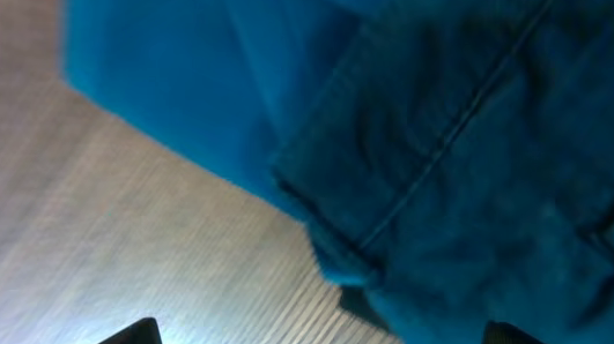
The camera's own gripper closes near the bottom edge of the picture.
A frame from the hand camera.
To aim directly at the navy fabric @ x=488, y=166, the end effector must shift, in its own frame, up.
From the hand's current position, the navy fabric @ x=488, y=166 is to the right.
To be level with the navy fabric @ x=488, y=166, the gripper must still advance 0.060 m.
